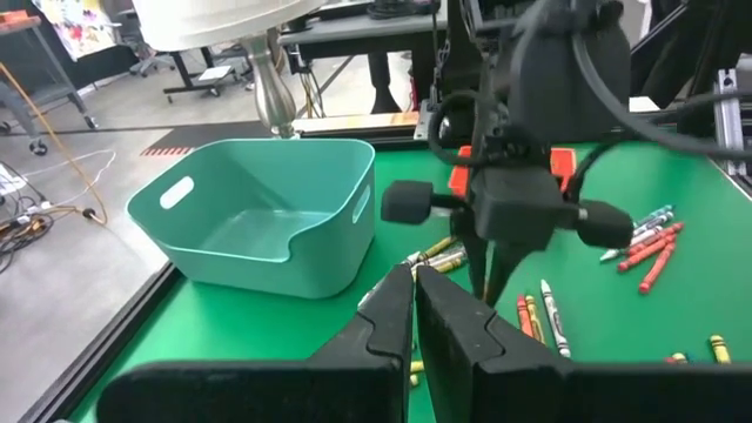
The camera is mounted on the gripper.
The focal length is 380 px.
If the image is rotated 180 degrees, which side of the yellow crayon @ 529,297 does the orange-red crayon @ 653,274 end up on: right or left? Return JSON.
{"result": "left"}

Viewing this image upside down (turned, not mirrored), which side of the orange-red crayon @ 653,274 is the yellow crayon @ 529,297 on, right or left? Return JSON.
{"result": "right"}

